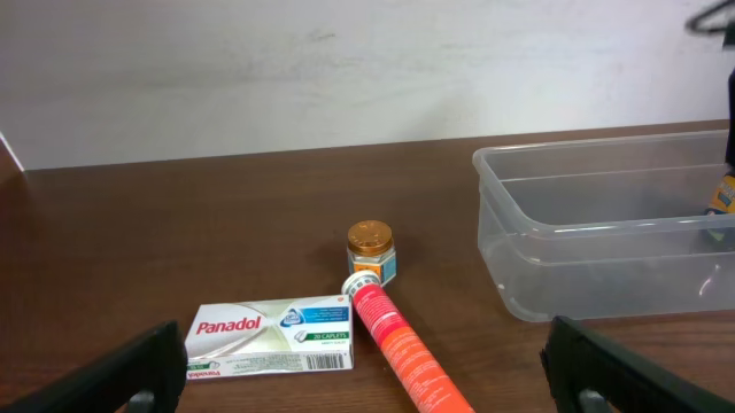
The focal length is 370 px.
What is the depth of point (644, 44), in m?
0.56
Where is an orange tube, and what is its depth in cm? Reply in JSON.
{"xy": [445, 395], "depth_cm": 22.0}
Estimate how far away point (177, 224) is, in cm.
45.4
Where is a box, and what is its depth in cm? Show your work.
Position in the image: (279, 336)
Endpoints: (266, 301), (271, 372)
Span in pixels = sqrt((271 - 266)^2 + (372 - 301)^2) = 71 px
Real span: about 5.3 cm
Depth = focal length * real span / span in pixels = 370 * 5.3 / 71 = 27.6 cm
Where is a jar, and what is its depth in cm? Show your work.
Position in the image: (371, 248)
Endpoints: (348, 252), (394, 252)
Span in pixels = 394 - 348 = 46 px
Real span: about 4.0 cm
Depth = focal length * real span / span in pixels = 370 * 4.0 / 46 = 32.2 cm
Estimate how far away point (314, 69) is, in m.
0.56
